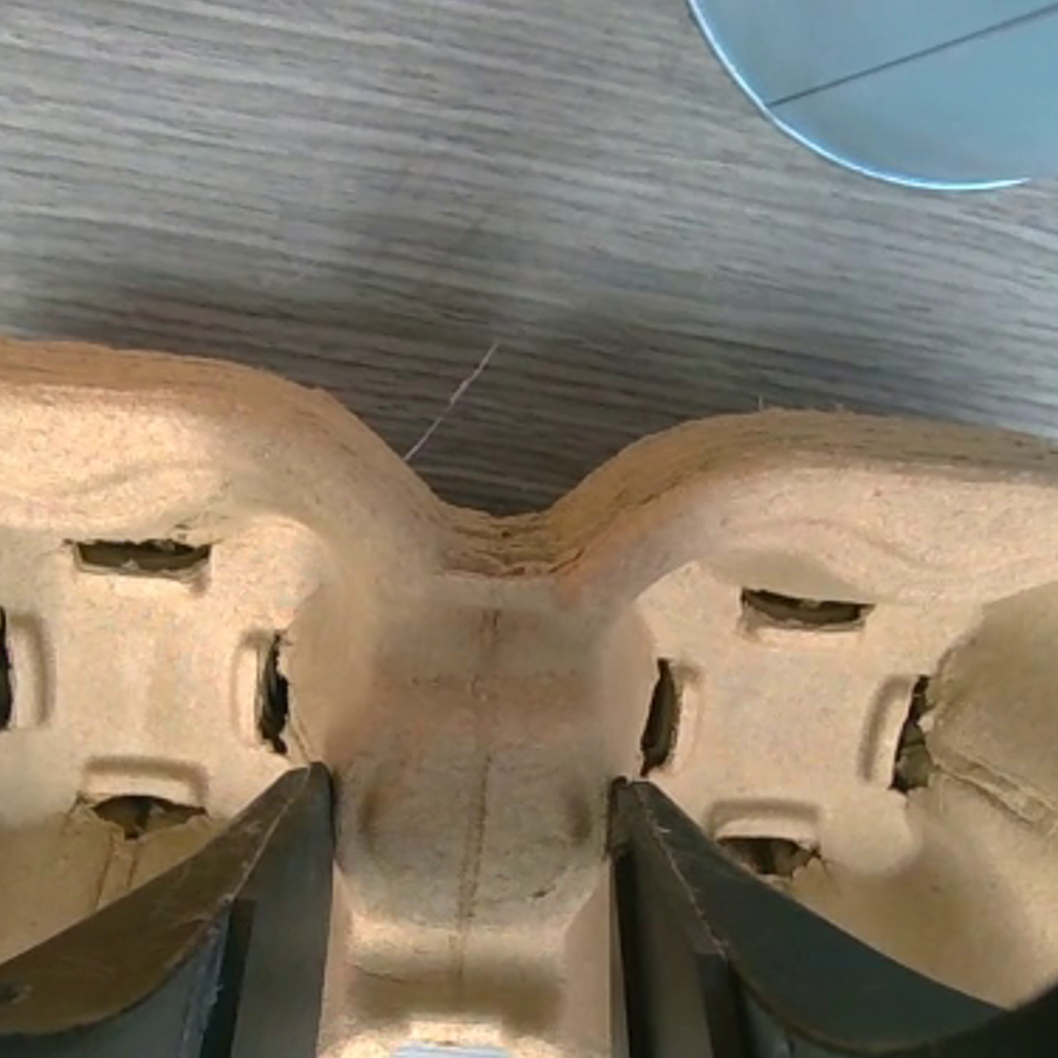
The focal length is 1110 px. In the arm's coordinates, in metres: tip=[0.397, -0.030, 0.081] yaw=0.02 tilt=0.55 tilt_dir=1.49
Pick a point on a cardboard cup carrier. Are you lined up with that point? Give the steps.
Cardboard cup carrier: pixel (478, 718)
Going straight down, the gripper lands at: (474, 806)
Gap right in the image ≈ 0.000 m
Gap up in the image ≈ 0.016 m
Image right, in the arm's axes = (cos(yaw), sin(yaw)) = (cos(0.02), sin(0.02)) = (1.000, 0.020)
Image up, in the arm's axes = (-sin(yaw), cos(yaw)) = (-0.020, 1.000)
Move = gap right * image right + gap up * image up = 0.000 * (1.000, 0.020) + 0.016 * (-0.020, 1.000) = (0.000, 0.016) m
New position = tip + move = (0.397, -0.030) + (0.000, 0.016) = (0.397, -0.014) m
Distance to move = sqrt(0.000^2 + 0.016^2) = 0.016 m
Lined up (within 0.02 m)? 0.016 < 0.02, so yes
